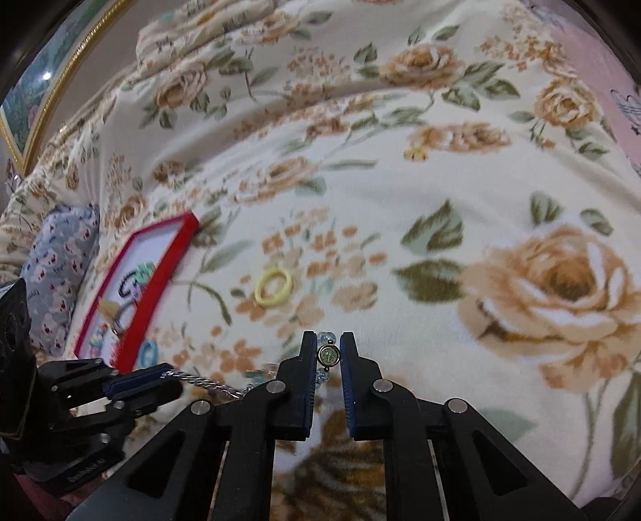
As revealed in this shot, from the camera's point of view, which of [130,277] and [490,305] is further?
[130,277]

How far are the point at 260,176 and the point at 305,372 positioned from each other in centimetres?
35.4

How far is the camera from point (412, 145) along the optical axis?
28.4 centimetres

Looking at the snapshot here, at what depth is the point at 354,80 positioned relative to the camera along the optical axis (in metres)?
0.406

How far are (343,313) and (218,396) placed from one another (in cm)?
11.3

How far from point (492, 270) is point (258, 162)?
1.336 feet

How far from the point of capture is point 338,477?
0.322 ft

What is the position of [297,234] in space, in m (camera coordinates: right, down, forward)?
(-0.028, -0.040, 0.248)

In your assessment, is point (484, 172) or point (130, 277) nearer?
point (484, 172)

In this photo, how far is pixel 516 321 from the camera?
0.113m

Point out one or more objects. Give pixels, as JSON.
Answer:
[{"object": "beaded strand", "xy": [329, 356]}]

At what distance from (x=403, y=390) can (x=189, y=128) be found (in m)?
0.673

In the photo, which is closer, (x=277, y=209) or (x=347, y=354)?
(x=347, y=354)

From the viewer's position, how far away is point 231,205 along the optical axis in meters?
0.349

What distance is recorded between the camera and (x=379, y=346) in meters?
0.145

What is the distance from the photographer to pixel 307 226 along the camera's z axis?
0.814ft

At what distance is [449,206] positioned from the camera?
0.646 ft

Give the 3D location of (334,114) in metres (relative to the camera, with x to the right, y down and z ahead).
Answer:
(0.018, -0.318, 0.419)
